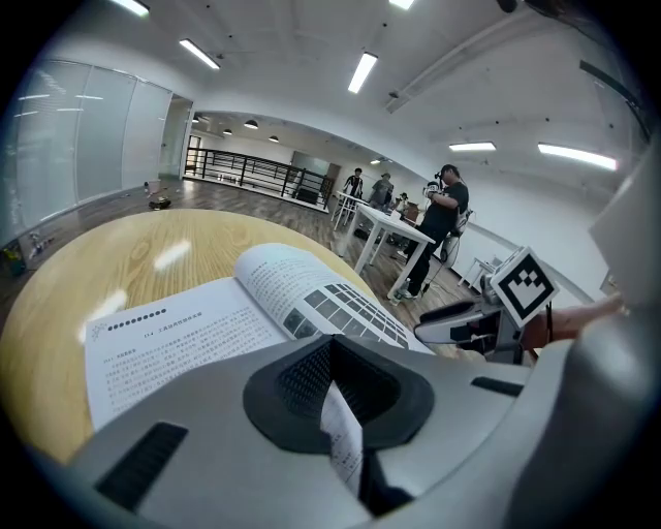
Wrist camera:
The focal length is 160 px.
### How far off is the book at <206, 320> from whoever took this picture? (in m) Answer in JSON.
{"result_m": 0.119}

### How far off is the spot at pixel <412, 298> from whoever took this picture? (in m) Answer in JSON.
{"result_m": 1.776}

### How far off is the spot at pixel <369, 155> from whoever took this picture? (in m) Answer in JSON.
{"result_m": 4.543}

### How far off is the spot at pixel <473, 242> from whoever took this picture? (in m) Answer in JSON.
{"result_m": 3.440}

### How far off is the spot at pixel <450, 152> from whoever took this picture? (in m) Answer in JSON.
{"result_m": 3.573}

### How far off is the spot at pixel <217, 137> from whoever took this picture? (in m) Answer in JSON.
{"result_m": 3.797}

